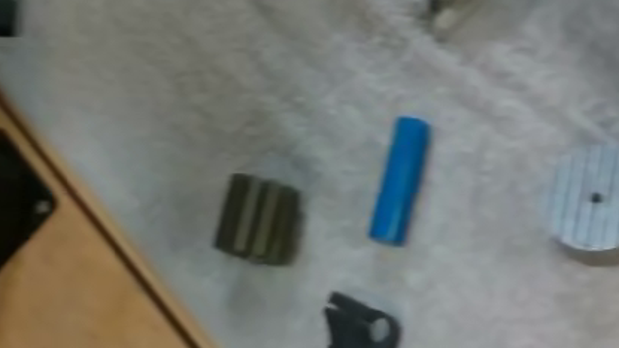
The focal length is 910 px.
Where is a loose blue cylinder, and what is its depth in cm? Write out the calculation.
Location: (400, 178)
Edges: (385, 242), (416, 119)
Apparent size = sqrt((416 - 385)^2 + (242 - 119)^2) = 127 px
Physical size ≈ 6.5 cm
Depth = focal length * physical size / apparent size = 910 * 6.5 / 127 = 46.6 cm
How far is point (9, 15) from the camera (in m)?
0.28
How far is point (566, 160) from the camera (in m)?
0.41
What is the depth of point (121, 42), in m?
0.58
